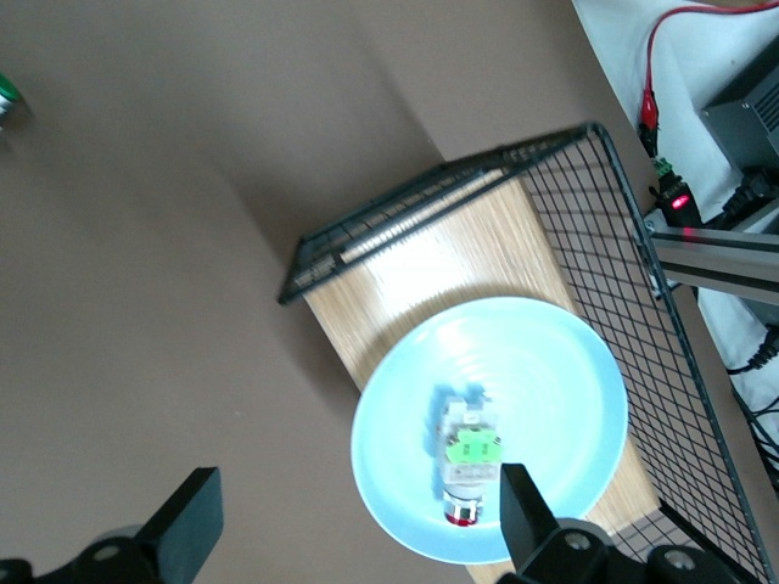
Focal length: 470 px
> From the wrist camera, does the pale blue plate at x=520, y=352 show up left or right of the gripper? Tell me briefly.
right
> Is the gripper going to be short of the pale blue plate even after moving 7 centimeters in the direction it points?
yep
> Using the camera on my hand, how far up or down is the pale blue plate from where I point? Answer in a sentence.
You need 1.3 centimeters up.
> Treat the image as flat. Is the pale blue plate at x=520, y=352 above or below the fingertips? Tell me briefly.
In the image, the pale blue plate at x=520, y=352 is above the fingertips.
